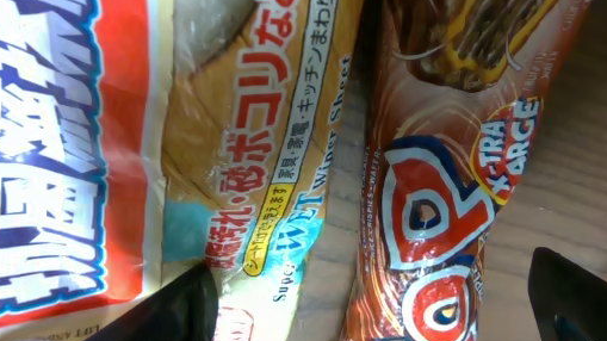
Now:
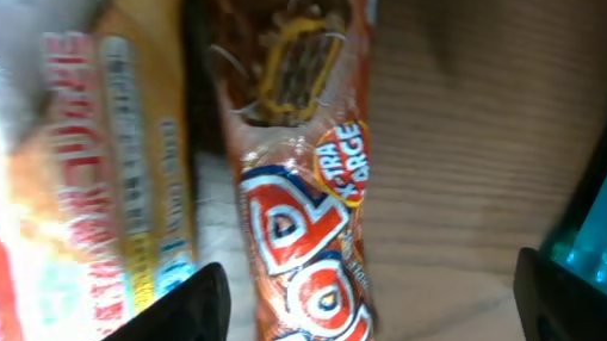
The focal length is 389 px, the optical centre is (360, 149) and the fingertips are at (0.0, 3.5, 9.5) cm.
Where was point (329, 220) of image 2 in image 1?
[474, 217]
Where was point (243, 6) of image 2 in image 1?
out of view
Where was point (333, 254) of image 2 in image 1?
[468, 259]
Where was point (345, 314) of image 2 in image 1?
[458, 331]
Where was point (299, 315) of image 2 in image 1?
[409, 322]
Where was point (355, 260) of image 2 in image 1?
[477, 266]
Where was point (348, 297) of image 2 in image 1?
[465, 311]
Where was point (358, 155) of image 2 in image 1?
[523, 142]
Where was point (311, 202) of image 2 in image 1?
[460, 191]
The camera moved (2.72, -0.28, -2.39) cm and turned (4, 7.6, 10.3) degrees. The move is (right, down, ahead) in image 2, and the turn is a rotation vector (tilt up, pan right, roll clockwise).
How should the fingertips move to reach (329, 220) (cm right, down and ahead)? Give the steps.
Match in image 1: (474, 217)
Lens distortion: small
With the camera's turn undone = (474, 217) rotated by (-4, -7.6, -10.3) degrees = (433, 226)
Shift in x = 433 - 329 = 104 px
Pixels from centre = 433 - 360 = 73 px
Depth = (focal length · move right - pixels from centre · move ahead) / shift = (389 · 2.72 - 73 · (-2.39)) / 104 = (1058.08 - (-174.47)) / 104 = 1232.55 / 104 = 11.9 cm
Right of the camera = (x - centre x) · depth / focal length = (329 - 360) · 11.9 / 389 = -0.9 cm
Down from the camera = (y - centre y) · depth / focal length = (220 - 149) · 11.9 / 389 = 2.2 cm
Offset = (right, down, depth) - fingertips = (-0.9, 2.2, 11.9) - (0.0, 3.5, 9.5) = (-0.9, -1.3, 2.4) cm
Would the fingertips close on that exact spot? no
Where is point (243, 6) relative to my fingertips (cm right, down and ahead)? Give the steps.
Match in image 1: out of view, so can't triangulate
Depth by eye ≈ 9.0 cm
Right of the camera = (x - centre x) · depth / focal length = (243 - 360) · 9.0 / 389 = -2.7 cm
Down from the camera = (y - centre y) · depth / focal length = (6 - 149) · 9.0 / 389 = -3.3 cm
Offset = (right, down, depth) - fingertips = (-2.7, -3.3, 9.0) - (0.0, 3.5, 9.5) = (-2.7, -6.8, -0.5) cm
Would the fingertips close on that exact spot? no
